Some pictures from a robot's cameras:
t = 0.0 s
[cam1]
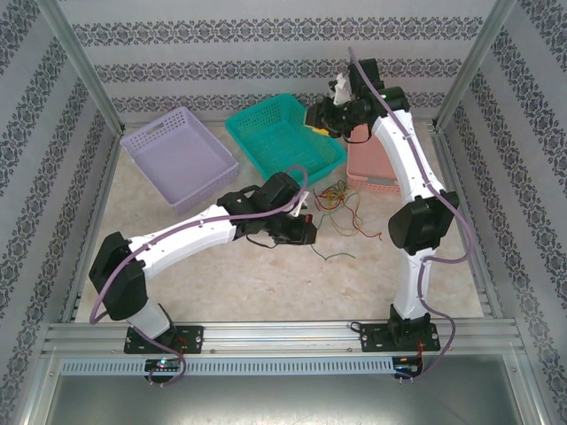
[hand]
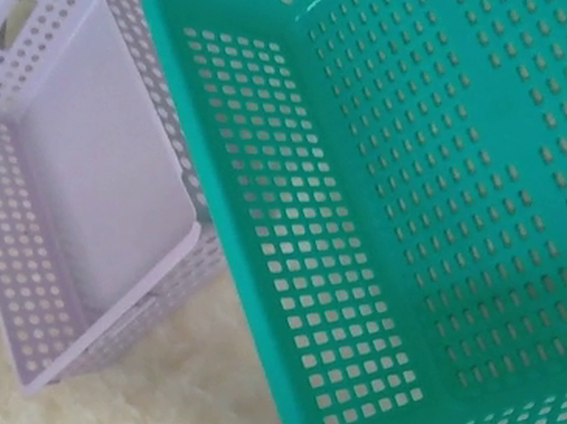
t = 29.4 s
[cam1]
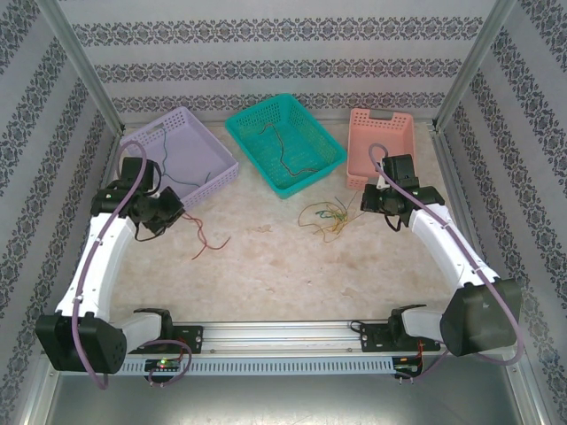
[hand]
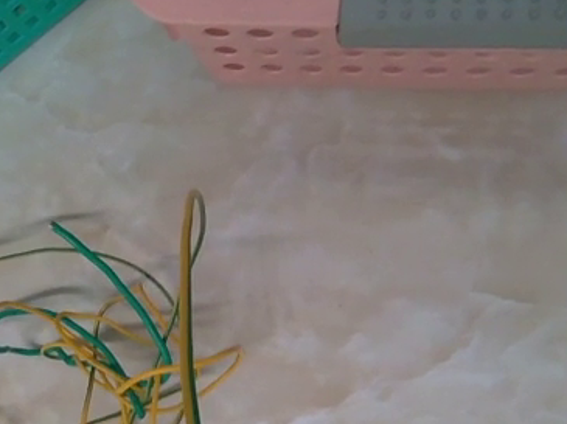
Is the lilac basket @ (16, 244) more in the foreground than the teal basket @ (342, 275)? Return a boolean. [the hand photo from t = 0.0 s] false
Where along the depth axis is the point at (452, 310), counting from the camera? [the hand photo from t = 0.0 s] Around 13.9 in.
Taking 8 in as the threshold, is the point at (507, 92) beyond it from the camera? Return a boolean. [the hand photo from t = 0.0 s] true
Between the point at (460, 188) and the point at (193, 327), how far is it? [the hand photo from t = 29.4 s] Around 4.6 in, point to point.
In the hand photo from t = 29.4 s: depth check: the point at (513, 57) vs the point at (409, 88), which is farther The point at (409, 88) is the farther one.
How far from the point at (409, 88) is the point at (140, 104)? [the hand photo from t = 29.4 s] ~4.4 in
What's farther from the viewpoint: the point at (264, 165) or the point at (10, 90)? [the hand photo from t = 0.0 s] It would be the point at (10, 90).
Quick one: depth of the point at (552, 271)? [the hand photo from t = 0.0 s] The point at (552, 271) sits about 12.7 in away.
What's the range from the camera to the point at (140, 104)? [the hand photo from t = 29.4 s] 10.4 in, roughly.
